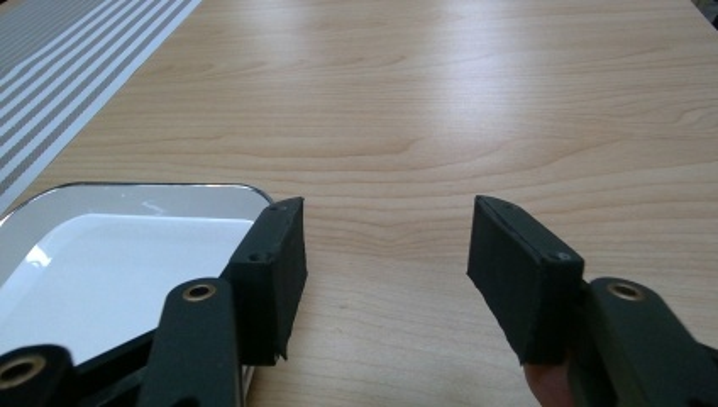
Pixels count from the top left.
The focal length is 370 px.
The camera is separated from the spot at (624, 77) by 23.6 centimetres.
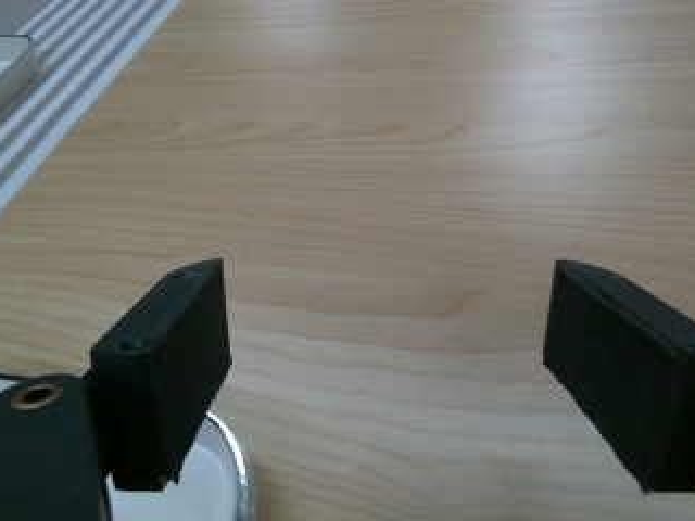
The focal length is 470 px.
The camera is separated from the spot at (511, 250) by 18.7 centimetres.
